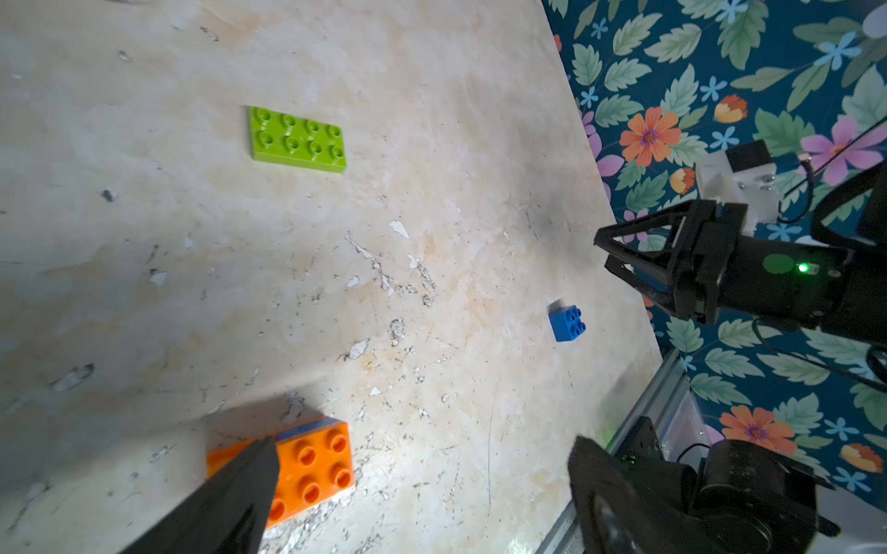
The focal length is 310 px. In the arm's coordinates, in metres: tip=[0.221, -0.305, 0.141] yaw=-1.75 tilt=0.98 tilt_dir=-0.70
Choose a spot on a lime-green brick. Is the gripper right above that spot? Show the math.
Lime-green brick: at (291, 141)
Where the gripper would land: (328, 430)
Offset right in the picture ≈ -0.036 m
Offset up in the picture ≈ 0.171 m
Picture right, in the arm's axes = (cos(yaw), sin(yaw)) = (cos(-1.75), sin(-1.75)) = (-0.178, -0.984)
Picture up, in the arm's axes = (-sin(yaw), cos(yaw)) = (0.984, -0.178)
Move = offset right × picture right + offset up × picture up = -0.036 × (-0.178, -0.984) + 0.171 × (0.984, -0.178) = (0.175, 0.005) m
Goal = tip + move = (0.221, -0.305) + (0.175, 0.005) = (0.396, -0.300) m
Distance to move = √(0.175² + 0.005²) = 0.175 m
Lined up (within 0.02 m)? 0.175 ≥ 0.02, so no
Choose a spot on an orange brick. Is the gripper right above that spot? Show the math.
Orange brick: at (315, 476)
Where the gripper would land: (328, 430)
Offset right in the picture ≈ -0.005 m
Offset up in the picture ≈ -0.019 m
Picture right, in the arm's axes = (cos(yaw), sin(yaw)) = (cos(-1.75), sin(-1.75)) = (-0.178, -0.984)
Picture up, in the arm's axes = (-sin(yaw), cos(yaw)) = (0.984, -0.178)
Move = offset right × picture right + offset up × picture up = -0.005 × (-0.178, -0.984) + (-0.019) × (0.984, -0.178) = (-0.018, 0.008) m
Goal = tip + move = (0.221, -0.305) + (-0.018, 0.008) = (0.203, -0.297) m
Distance to move = √((-0.018)² + 0.008²) = 0.01970 m
Lined up (within 0.02 m)? 0.01970 < 0.02, so yes
